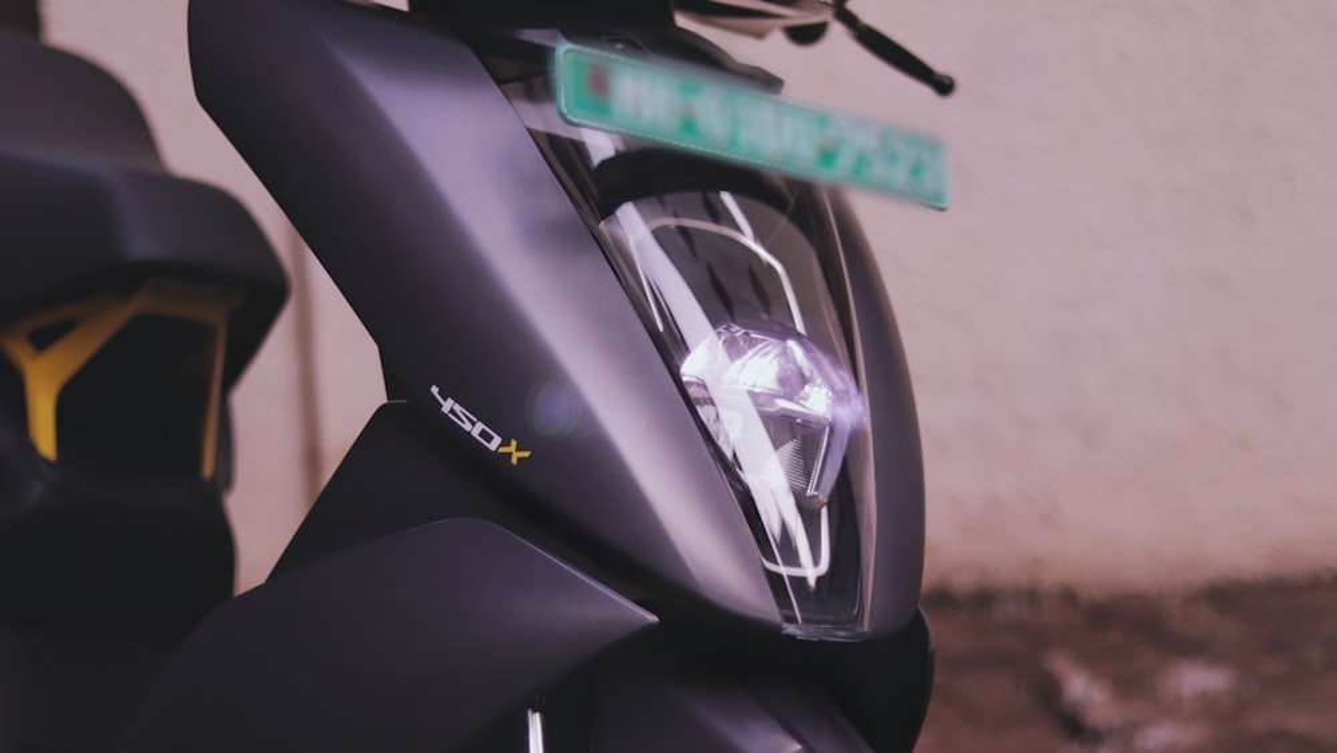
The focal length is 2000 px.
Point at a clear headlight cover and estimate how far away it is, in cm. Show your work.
Position in the image: (748, 351)
Opposite edges: (539, 78), (864, 631)
Size in pixels = √((864 - 539)² + (631 - 78)²) = 641 px
Actual size ≈ 40.7 cm
Depth = focal length · actual size / size in pixels = 2000 · 40.7 / 641 = 127.0 cm
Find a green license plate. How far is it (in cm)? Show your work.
Position in the image: (744, 126)
Opposite edges: (554, 75), (944, 177)
Size in pixels = √((944 - 554)² + (177 - 75)²) = 403 px
Actual size ≈ 23.1 cm
Depth = focal length · actual size / size in pixels = 2000 · 23.1 / 403 = 114.6 cm
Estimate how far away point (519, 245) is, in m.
1.246
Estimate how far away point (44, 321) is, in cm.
166.5
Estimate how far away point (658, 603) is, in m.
1.172
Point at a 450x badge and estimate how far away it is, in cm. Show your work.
Position in the image: (477, 428)
Opposite edges: (432, 393), (523, 459)
Size in pixels = √((523 - 432)² + (459 - 393)²) = 112 px
Actual size ≈ 7.0 cm
Depth = focal length · actual size / size in pixels = 2000 · 7.0 / 112 = 125.0 cm
